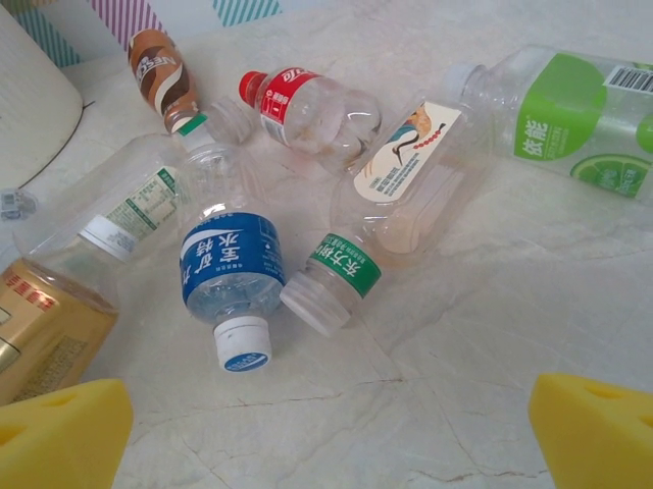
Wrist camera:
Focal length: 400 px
**Question:** Need depth of the blue-labelled bottle at (233, 267) from the camera. (in inches)
**Answer:** 8.9 inches

**Question:** Compute the depth of point (132, 472) in camera coordinates. (in inches)
**Answer:** 9.7 inches

**Question:** For point (234, 172) and point (363, 285), whose distance to the camera is larger?
**Answer:** point (234, 172)

**Question:** Say the depth of point (612, 302). (in inches)
**Answer:** 8.3 inches

